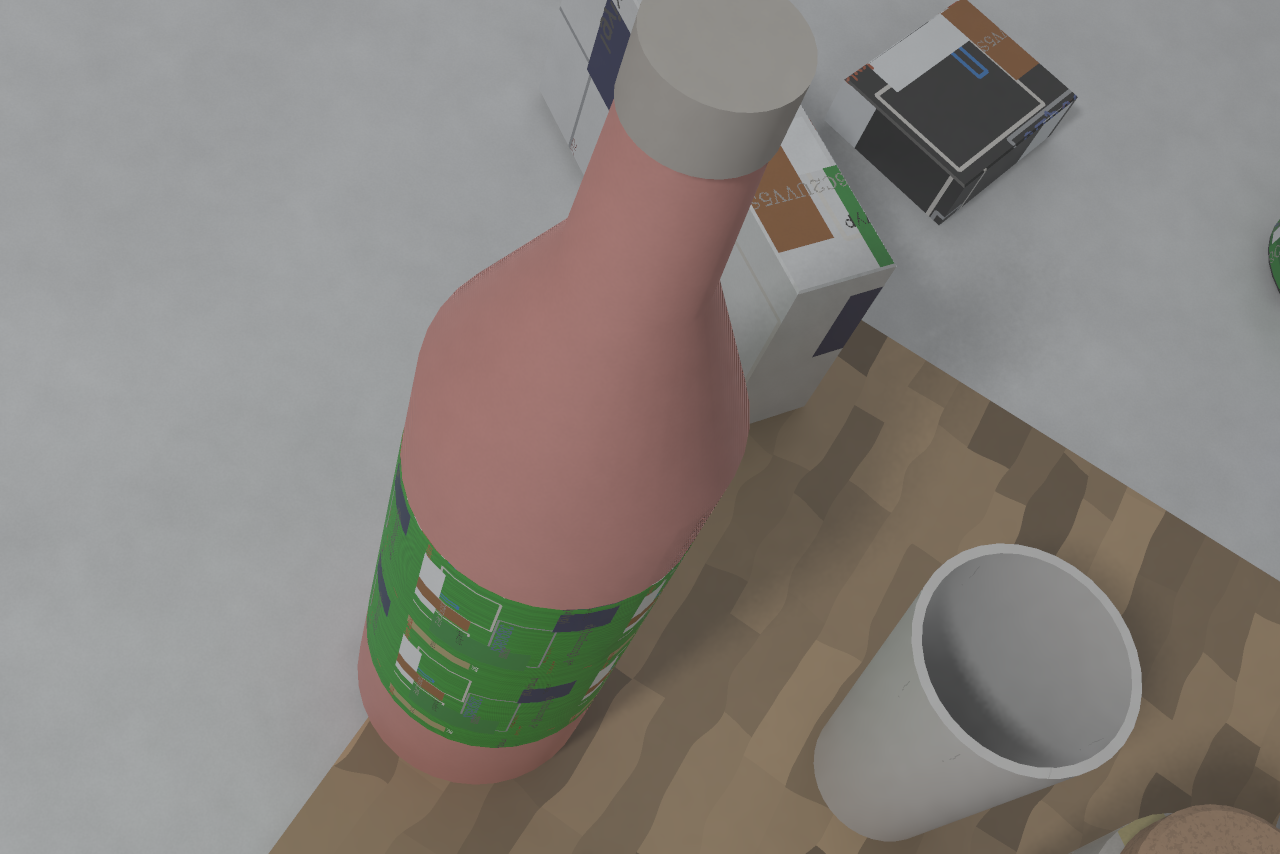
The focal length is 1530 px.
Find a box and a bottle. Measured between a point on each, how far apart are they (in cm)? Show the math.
Box: pixel (949, 109), depth ~ 63.5 cm
Bottle: pixel (579, 409), depth ~ 30.3 cm
Gap in the image plane ~ 19.0 cm
Depth gap = 63.5 - 30.3 = 33.2 cm
Distance = sqrt(gap in the image plane**2 + depth gap**2) = sqrt(19.0**2 + 33.2**2) = 38.3 cm
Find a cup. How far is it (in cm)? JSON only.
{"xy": [997, 679], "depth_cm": 48.3}
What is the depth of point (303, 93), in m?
0.598
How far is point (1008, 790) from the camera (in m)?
0.420
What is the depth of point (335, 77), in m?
0.606
